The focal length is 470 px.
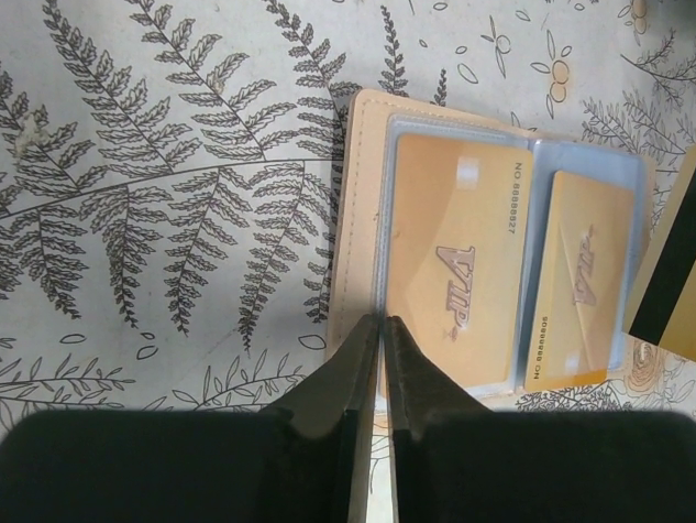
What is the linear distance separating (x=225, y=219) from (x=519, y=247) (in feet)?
0.332

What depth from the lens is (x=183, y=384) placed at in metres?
0.132

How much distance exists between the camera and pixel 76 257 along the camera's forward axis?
0.390ft

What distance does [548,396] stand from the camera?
0.196 m

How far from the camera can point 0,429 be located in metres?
0.116

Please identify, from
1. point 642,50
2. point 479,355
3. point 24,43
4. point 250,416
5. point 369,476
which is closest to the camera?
point 250,416

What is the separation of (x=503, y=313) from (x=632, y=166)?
0.091 metres

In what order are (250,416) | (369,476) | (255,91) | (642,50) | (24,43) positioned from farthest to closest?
(642,50) → (255,91) → (24,43) → (369,476) → (250,416)

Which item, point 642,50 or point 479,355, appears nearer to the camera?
point 479,355

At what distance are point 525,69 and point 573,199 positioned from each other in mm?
53

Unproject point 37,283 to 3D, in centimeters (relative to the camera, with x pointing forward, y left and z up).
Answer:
(11.6, 7.2, -0.5)

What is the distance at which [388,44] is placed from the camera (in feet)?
0.488

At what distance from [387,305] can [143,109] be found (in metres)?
0.087

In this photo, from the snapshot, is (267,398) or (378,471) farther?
(267,398)

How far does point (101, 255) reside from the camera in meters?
0.121

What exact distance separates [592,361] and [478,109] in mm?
115

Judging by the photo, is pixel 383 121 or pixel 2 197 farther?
pixel 383 121

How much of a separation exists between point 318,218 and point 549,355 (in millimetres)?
106

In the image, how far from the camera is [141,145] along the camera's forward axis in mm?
123

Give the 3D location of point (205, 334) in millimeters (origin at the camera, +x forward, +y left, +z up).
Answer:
(133, 39, -20)

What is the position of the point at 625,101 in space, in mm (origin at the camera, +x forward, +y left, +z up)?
(201, -124, 72)

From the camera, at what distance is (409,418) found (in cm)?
7.1

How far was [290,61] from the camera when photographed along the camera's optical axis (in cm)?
13.6
